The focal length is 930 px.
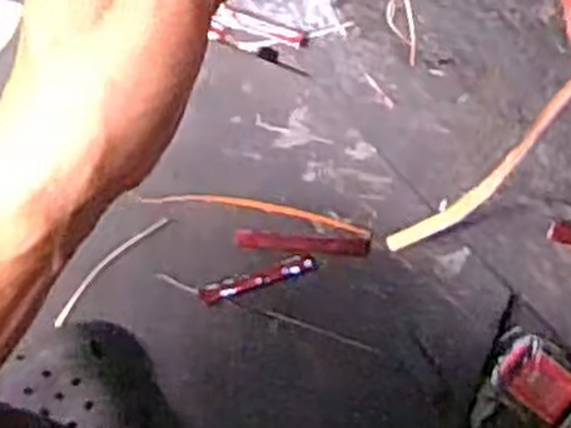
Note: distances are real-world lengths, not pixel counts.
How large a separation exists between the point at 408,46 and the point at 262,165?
144mm

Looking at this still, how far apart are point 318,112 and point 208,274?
153mm

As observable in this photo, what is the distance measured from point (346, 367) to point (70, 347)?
0.691 feet

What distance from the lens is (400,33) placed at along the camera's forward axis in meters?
0.706

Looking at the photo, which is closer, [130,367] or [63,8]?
[63,8]

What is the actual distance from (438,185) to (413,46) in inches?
4.24

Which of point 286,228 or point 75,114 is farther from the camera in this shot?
point 286,228

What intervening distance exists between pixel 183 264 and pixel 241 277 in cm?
4.6

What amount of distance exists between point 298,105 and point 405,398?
0.242 meters

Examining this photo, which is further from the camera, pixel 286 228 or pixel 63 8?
pixel 286 228

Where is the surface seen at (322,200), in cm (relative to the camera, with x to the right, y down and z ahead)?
(2.9, -1.0, 72.0)

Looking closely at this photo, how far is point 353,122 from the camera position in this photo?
71.4 cm

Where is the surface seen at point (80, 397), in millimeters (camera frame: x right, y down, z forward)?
(-152, 136, 694)

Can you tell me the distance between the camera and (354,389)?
0.725 m

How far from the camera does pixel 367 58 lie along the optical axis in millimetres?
711

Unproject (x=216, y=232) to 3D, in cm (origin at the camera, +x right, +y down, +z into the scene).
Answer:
(-5.4, 1.4, 72.6)

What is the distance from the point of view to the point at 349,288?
72.2 cm

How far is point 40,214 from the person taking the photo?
0.275 meters

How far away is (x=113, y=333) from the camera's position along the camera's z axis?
0.715 meters

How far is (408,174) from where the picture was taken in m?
0.706

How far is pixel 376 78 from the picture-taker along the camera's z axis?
2.329 ft
